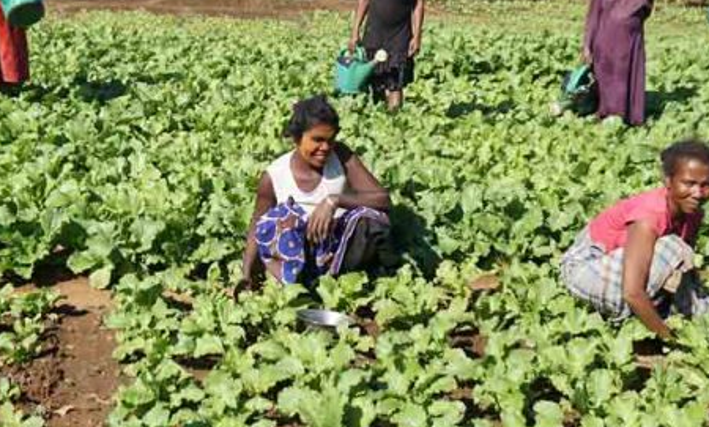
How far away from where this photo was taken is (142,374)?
3.50 meters

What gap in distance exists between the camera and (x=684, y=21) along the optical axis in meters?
20.3

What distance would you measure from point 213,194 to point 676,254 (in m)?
2.20

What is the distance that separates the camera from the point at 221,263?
190 inches

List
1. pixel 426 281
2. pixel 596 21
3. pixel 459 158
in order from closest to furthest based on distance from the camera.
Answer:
1. pixel 426 281
2. pixel 459 158
3. pixel 596 21

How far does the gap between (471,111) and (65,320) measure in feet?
14.4

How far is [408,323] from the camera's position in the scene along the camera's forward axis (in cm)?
429

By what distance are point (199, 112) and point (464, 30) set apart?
617cm

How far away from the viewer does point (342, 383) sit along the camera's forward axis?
3.47 m

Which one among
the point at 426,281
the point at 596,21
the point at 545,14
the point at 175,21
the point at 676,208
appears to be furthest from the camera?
the point at 545,14

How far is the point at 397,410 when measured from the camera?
349cm

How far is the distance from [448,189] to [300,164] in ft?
4.26

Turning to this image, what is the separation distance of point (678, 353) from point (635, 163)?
256cm

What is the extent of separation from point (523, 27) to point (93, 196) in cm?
1311

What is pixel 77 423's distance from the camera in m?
3.58

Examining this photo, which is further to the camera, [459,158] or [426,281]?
[459,158]

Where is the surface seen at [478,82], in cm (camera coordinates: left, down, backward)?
(-110, -117, -898)

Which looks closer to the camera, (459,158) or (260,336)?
(260,336)

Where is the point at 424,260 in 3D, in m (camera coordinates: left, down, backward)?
(-0.34, 0.23, -4.91)

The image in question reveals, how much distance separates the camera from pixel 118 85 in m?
8.04

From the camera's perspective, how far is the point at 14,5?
6578 mm

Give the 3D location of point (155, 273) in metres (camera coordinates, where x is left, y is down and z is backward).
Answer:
(0.94, 0.28, -4.69)
